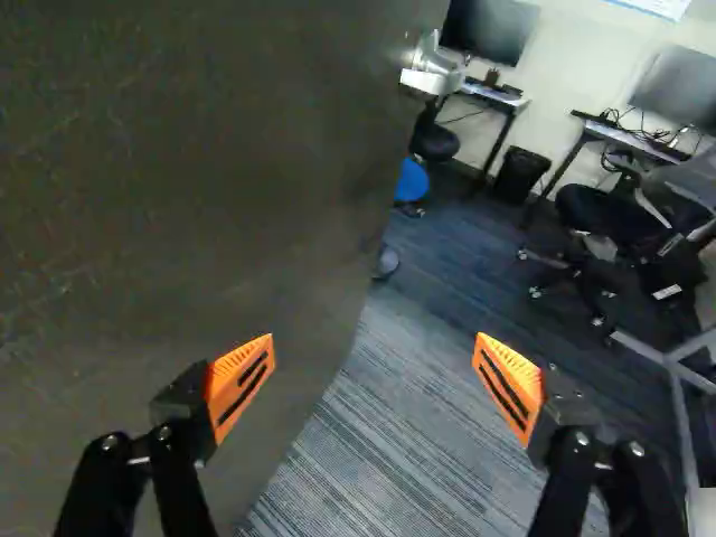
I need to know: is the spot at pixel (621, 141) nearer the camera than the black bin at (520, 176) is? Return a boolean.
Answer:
true
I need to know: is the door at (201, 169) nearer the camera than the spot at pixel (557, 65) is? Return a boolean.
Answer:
true
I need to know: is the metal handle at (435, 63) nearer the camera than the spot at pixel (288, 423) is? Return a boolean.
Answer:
true
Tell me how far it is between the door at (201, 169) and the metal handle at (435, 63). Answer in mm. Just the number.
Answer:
344
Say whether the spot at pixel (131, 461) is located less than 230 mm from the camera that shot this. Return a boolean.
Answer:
true
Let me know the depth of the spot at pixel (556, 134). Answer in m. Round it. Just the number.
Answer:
2.18
